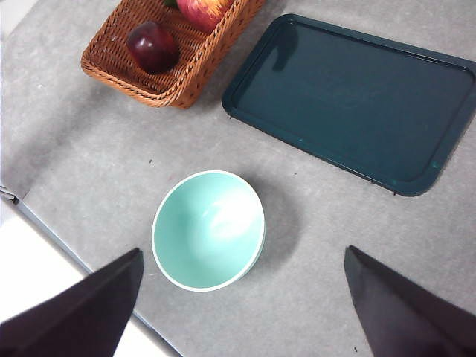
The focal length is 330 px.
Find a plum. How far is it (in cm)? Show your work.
Position in the image: (152, 44)
Edge pixels: (135, 61), (170, 35)
Size in the image = sqrt((170 - 135)**2 + (61 - 35)**2) = 44 px
Physical size ~ 6.0 cm
Depth = focal length * physical size / size in the image = 330 * 6.0 / 44 = 45.0 cm
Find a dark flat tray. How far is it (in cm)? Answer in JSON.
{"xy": [349, 100], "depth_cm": 38.6}
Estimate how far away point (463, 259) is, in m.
0.300
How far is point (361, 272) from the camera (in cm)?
10.5
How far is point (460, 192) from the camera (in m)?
0.320
